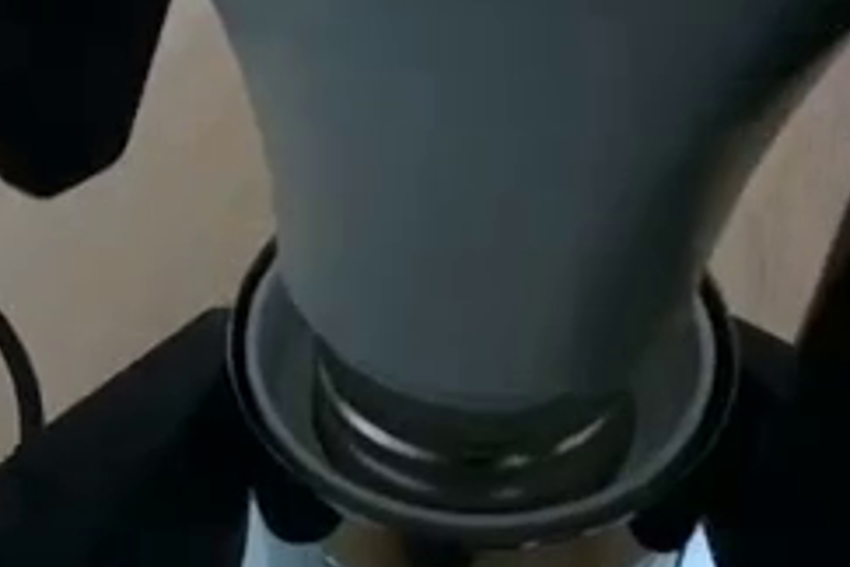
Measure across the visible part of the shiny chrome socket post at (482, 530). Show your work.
True size ≈ 3.3 cm
Endpoints: (260, 513), (678, 546)
Apparent size = √((678 − 260)² + (546 − 513)²) = 419 px
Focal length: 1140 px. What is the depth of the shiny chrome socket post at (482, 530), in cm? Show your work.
Depth = focal length × true size ÷ apparent size = 1140 × 3.3 ÷ 419 = 9.0 cm
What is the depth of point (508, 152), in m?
0.062
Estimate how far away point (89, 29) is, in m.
0.085
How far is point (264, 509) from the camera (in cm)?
9.4
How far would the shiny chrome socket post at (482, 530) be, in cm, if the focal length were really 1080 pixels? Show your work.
Depth = focal length × true size ÷ apparent size = 1080 × 3.3 ÷ 419 = 8.5 cm
